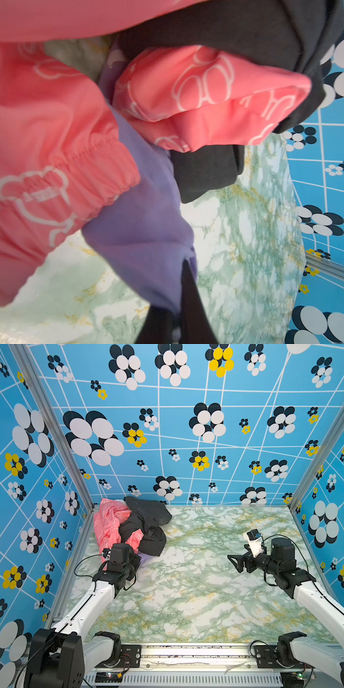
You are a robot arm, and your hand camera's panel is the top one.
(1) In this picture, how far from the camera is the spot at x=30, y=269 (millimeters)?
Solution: approximately 87 mm
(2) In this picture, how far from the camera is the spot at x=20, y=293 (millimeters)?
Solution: approximately 149 mm
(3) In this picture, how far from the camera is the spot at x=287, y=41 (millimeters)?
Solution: approximately 122 mm
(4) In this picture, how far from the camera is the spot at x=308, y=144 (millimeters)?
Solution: approximately 499 mm
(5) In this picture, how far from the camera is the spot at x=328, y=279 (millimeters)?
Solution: approximately 757 mm
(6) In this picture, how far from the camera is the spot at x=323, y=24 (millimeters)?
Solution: approximately 126 mm
